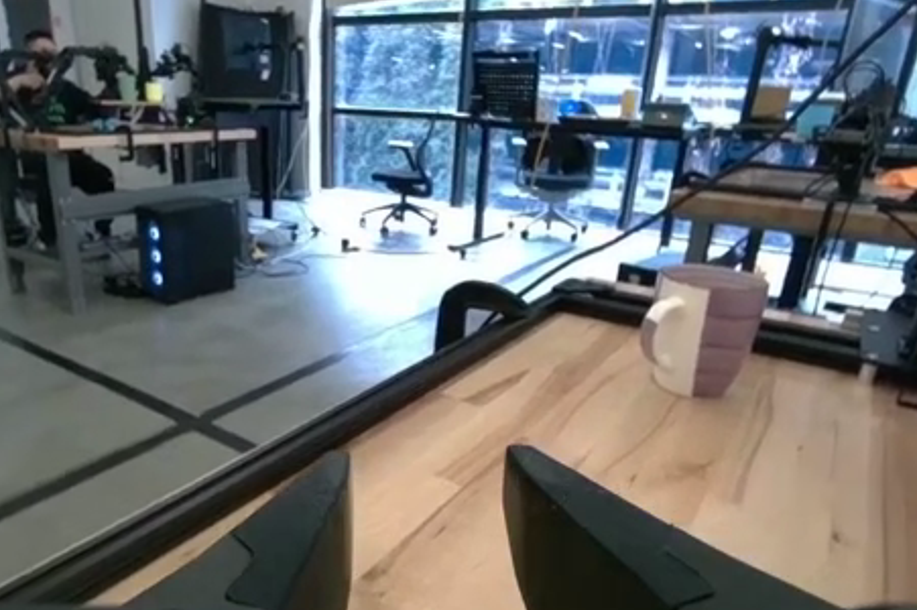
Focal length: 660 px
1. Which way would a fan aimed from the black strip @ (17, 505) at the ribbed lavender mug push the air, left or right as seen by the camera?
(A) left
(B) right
(B) right
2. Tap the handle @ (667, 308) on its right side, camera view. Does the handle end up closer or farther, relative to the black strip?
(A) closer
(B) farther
(A) closer
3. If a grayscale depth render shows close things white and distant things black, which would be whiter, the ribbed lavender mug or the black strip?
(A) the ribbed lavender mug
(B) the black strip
(A) the ribbed lavender mug
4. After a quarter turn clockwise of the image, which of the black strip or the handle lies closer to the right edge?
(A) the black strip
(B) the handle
(B) the handle
